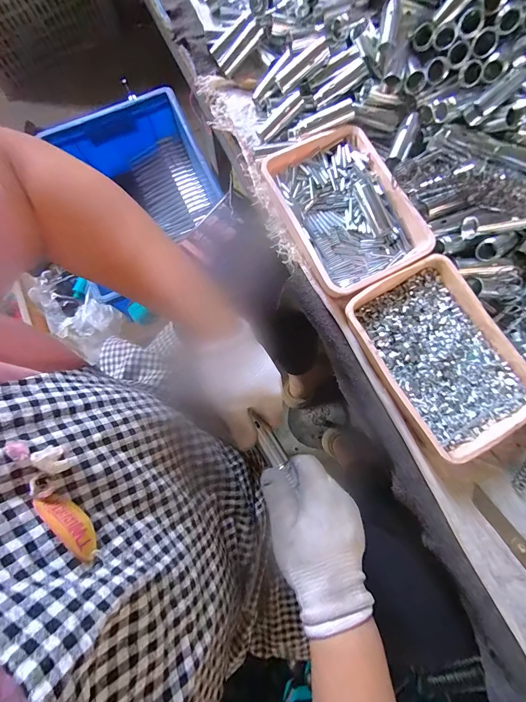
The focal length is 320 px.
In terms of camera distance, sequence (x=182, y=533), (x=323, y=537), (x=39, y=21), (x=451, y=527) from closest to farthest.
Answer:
(x=182, y=533) → (x=323, y=537) → (x=451, y=527) → (x=39, y=21)

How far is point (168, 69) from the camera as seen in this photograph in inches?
53.72

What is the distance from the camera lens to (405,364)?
0.37 m

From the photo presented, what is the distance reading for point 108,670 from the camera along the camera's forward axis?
0.490 ft

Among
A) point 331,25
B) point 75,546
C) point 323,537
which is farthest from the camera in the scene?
point 331,25

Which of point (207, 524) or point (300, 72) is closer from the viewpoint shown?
point (207, 524)

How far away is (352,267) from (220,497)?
0.987ft

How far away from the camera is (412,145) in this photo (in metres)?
0.41

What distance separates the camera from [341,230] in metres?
0.40

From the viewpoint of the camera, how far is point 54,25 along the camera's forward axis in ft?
3.55

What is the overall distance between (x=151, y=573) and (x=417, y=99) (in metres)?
0.55

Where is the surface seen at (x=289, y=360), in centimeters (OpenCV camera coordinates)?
(5.9, 2.0, 70.6)

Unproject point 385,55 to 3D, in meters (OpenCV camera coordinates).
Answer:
(0.145, -0.351, 0.376)

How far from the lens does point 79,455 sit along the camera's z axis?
189 mm

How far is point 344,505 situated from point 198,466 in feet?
0.43

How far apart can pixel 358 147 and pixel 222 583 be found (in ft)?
1.59

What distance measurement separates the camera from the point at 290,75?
41.8 cm

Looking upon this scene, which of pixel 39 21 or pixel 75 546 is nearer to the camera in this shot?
pixel 75 546

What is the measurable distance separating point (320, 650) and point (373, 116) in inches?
21.81

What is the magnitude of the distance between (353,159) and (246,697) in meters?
0.86

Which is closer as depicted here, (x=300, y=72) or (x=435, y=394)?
(x=435, y=394)

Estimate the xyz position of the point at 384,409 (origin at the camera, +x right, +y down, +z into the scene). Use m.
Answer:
(0.140, 0.066, 0.367)

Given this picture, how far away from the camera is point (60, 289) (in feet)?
2.33
